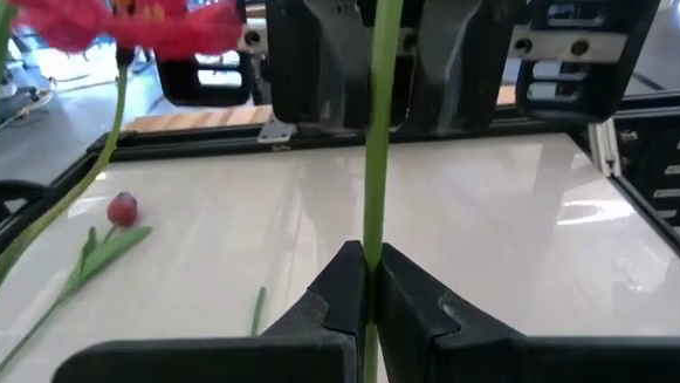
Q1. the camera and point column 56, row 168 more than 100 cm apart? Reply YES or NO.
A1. YES

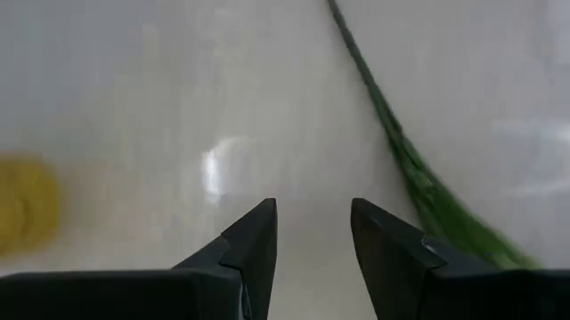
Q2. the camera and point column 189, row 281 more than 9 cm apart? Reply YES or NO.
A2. NO

